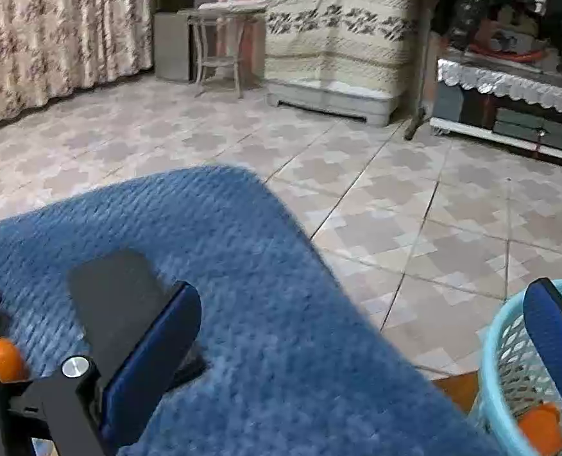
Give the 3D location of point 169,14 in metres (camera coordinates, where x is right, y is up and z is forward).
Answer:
(-0.836, 1.422, 2.394)

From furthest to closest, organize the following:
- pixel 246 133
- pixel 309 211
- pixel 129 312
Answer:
pixel 246 133
pixel 309 211
pixel 129 312

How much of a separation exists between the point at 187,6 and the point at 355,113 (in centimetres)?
143.1

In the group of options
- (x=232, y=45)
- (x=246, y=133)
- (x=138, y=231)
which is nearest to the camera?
(x=138, y=231)

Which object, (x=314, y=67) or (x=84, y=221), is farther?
(x=314, y=67)

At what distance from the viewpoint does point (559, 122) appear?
5.021ft

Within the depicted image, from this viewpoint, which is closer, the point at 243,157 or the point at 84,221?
the point at 84,221

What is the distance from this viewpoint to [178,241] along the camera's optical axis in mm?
376

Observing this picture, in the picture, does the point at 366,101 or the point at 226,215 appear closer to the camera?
the point at 226,215

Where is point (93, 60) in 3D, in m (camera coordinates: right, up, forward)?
(-1.349, 1.077, 2.358)

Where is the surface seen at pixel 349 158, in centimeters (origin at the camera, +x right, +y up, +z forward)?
(28.8, 29.6, 164.7)

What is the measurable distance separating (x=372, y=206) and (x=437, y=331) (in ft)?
1.850

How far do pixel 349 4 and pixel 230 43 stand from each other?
100.7cm

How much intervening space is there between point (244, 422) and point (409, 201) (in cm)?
125.4

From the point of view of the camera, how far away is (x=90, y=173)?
153.3cm

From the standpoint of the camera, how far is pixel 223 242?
37.7 cm

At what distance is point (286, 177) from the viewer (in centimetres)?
151.3

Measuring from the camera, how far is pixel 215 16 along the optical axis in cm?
224.7

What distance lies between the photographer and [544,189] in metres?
1.429

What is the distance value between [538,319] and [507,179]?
5.563ft

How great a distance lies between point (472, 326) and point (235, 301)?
77.8 cm

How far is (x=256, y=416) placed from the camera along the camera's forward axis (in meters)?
0.240

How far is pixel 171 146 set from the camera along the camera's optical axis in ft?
5.687
